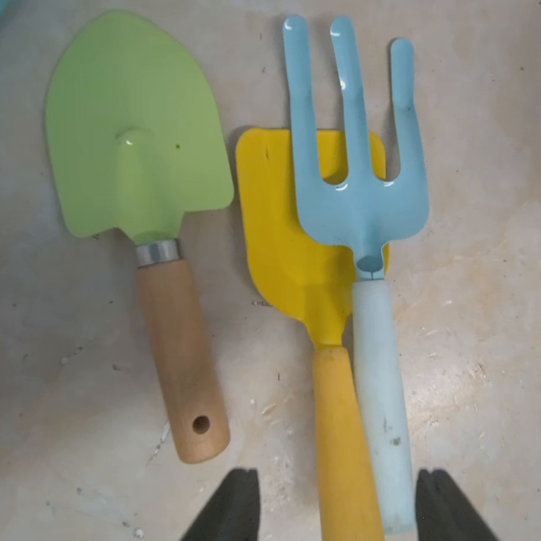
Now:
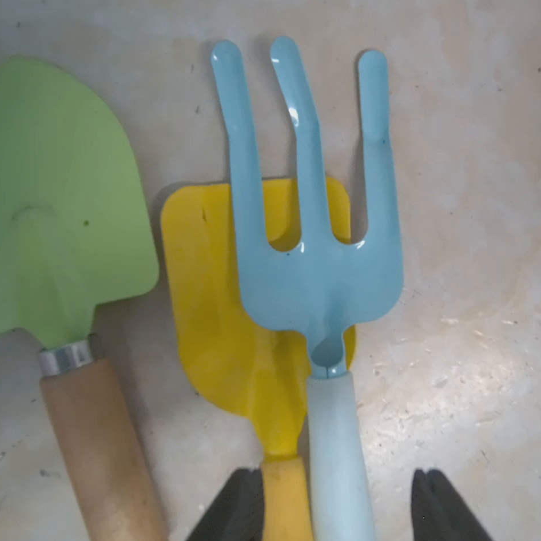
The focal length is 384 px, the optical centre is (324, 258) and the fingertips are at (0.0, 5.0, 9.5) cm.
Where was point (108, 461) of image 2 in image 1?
[188, 344]
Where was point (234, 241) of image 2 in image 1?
[293, 174]
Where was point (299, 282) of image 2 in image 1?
[346, 209]
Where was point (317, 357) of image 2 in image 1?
[362, 266]
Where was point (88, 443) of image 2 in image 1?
[175, 324]
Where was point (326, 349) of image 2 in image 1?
[368, 261]
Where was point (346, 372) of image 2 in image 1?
[384, 278]
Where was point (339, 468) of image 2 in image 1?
[381, 351]
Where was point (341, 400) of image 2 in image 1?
[382, 299]
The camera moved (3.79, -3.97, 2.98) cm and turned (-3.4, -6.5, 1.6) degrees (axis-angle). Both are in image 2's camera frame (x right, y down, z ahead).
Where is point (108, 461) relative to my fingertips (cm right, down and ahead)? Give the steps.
Match in image 1: (188, 344)
Lens distortion: small
Corrected for the turn = (188, 344) rotated by (3.4, 6.5, -1.6) degrees = (239, 321)
Disparity in y = 321 - 461 = -140 px
Pixels from centre = 321 - 258 = 63 px
Depth = (focal length * move down - pixels from centre * move ahead) / disparity = (384 * (-3.97) - 63 * 2.98) / (-140) = (-1524.48 - 187.74) / (-140) = -1712.22 / (-140) = 12.2 cm
Right of the camera: about -6.9 cm
Down from the camera: about 6.0 cm
Offset = (right, down, depth) - fingertips = (-6.9, 6.0, 12.2) - (0.0, 5.0, 9.5) = (-6.9, 1.0, 2.7) cm
Would closing now pinch that exact spot? no
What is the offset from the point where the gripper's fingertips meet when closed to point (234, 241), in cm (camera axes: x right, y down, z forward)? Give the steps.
Match in image 1: (293, 174)
Lens distortion: small
Corrected for the turn = (293, 174) rotated by (3.4, 6.5, -1.6) degrees = (334, 150)
Disparity in x = 334 - 234 = 100 px
Pixels from centre = 334 - 324 = 10 px
Depth = (focal length * move right - pixels from centre * move ahead) / disparity = (384 * 3.79 - 10 * 2.98) / 100 = (1455.36 - 29.8) / 100 = 1425.56 / 100 = 14.3 cm
Right of the camera = (x - centre x) * depth / focal length = (234 - 324) * 14.3 / 384 = -3.4 cm
Down from the camera = (y - centre y) * depth / focal length = (241 - 258) * 14.3 / 384 = -0.6 cm
Offset = (right, down, depth) - fingertips = (-3.4, -0.6, 14.3) - (0.0, 5.0, 9.5) = (-3.4, -5.6, 4.8) cm
Would closing now pinch that exact spot? no
